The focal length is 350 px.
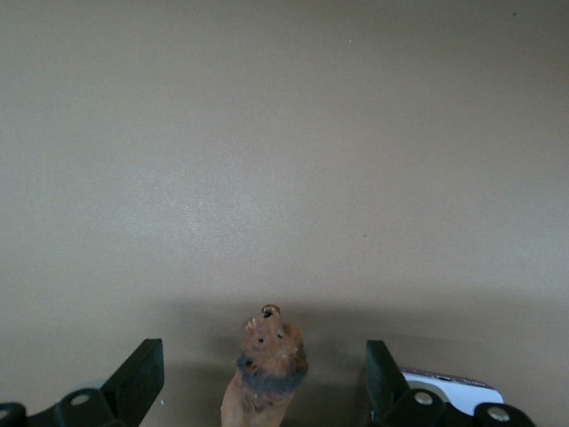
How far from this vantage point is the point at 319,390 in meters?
0.213

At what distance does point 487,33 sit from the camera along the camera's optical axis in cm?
24.9

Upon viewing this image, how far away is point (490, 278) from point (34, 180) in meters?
0.302

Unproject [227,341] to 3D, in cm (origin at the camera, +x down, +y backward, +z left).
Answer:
(7.6, -21.2, 3.7)

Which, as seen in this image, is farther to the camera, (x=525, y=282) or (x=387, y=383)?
(x=525, y=282)

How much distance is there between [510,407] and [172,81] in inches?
9.46

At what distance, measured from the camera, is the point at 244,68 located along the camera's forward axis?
233 millimetres

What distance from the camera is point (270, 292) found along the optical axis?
21.7cm

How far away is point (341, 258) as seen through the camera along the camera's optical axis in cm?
22.3

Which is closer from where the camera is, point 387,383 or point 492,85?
point 387,383

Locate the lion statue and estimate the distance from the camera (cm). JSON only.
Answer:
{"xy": [266, 377], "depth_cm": 15.5}

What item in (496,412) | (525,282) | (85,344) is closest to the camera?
(496,412)

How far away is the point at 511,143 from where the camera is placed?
0.240 meters

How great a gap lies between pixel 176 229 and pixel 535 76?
0.901 feet

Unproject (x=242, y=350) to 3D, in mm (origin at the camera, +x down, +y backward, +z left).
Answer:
(63, -165, 22)

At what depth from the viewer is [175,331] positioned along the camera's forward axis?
0.211 meters

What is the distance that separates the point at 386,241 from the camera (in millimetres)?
226

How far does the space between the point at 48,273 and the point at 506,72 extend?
0.336 metres
